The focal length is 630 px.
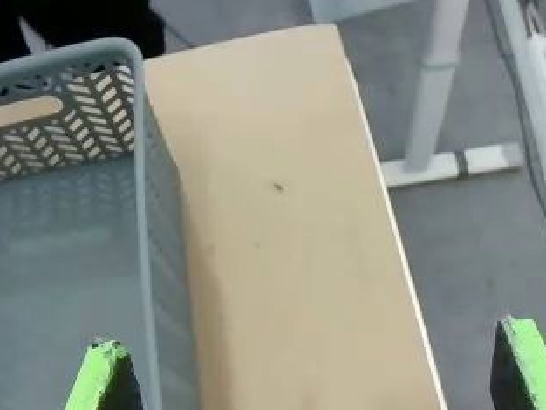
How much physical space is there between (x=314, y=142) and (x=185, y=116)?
0.342ft

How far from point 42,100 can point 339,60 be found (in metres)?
0.232

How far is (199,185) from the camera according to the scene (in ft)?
1.530

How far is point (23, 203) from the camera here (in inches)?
18.70

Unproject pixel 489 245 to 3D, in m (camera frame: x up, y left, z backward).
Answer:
(-0.090, -0.480, -1.364)

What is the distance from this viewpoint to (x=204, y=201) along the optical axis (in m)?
0.460

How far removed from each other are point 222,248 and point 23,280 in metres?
0.154

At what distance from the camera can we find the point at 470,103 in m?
1.508

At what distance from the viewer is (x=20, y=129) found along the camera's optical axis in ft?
1.394

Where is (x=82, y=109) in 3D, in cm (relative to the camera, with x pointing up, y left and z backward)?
(6.4, 13.0, -41.7)

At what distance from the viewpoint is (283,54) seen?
0.506m

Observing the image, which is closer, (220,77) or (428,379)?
(428,379)

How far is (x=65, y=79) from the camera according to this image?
0.389 metres

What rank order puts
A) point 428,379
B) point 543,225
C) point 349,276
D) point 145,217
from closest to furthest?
point 145,217 → point 428,379 → point 349,276 → point 543,225

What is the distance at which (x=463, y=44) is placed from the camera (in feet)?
5.190

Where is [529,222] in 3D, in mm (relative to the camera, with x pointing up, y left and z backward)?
(-40, -581, -1368)

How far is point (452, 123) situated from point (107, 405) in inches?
57.74

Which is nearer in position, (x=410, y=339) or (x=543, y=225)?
(x=410, y=339)

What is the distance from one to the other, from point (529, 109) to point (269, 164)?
3.941ft

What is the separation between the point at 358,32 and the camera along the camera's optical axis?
162.8 cm

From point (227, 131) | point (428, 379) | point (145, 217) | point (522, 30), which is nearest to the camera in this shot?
point (145, 217)

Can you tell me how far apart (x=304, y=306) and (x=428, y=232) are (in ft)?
3.362

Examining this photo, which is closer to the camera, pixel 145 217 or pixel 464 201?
pixel 145 217
